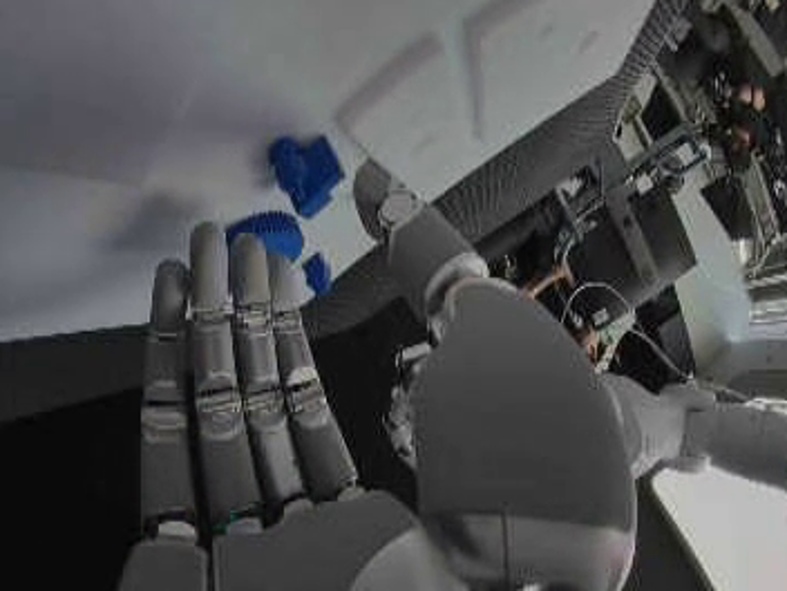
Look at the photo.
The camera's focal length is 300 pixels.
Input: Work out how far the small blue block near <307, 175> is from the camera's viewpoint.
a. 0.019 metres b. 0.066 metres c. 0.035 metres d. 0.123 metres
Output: d.
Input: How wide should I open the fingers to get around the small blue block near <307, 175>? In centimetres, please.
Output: 2.6 centimetres.
